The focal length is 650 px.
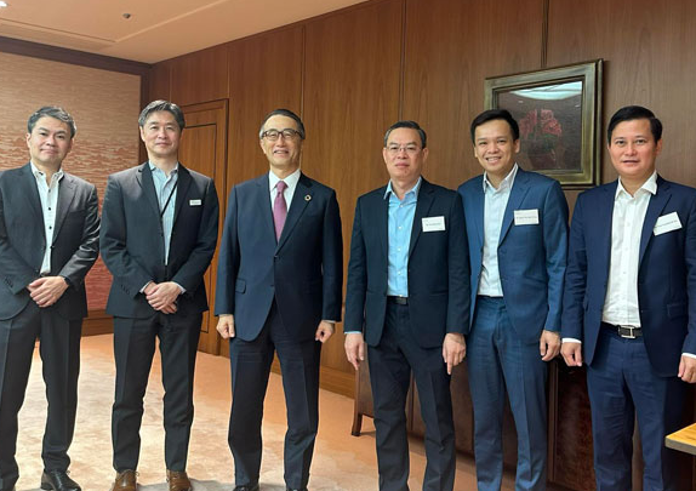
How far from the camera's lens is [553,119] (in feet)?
12.9

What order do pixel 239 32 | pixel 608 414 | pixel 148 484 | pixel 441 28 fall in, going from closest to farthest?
pixel 608 414, pixel 148 484, pixel 441 28, pixel 239 32

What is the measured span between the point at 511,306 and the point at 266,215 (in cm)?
117

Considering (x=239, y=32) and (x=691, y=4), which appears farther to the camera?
(x=239, y=32)

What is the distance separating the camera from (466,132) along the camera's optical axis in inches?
179

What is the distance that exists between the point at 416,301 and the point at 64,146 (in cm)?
183

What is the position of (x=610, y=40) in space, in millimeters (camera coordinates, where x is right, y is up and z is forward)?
(1504, 1172, 3729)

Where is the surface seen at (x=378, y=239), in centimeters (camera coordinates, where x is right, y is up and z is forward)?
(14, 3, 288)

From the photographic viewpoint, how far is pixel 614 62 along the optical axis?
3.71 metres

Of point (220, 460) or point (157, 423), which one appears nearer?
point (220, 460)

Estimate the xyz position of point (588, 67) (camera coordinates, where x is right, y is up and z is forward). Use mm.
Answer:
(1398, 1034, 3776)

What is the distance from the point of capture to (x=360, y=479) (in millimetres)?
3458

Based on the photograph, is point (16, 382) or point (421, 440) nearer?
point (16, 382)

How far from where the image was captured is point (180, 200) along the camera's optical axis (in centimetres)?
309

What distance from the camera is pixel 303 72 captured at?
5924mm

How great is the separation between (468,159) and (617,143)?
6.52ft

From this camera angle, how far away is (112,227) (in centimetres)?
305

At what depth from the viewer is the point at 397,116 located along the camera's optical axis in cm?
509

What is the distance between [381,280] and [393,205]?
0.34m

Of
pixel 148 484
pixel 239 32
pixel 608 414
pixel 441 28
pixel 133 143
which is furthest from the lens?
pixel 133 143

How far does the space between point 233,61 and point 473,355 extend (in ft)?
16.2

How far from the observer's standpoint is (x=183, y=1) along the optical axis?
18.5 ft

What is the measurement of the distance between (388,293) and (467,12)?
8.47ft
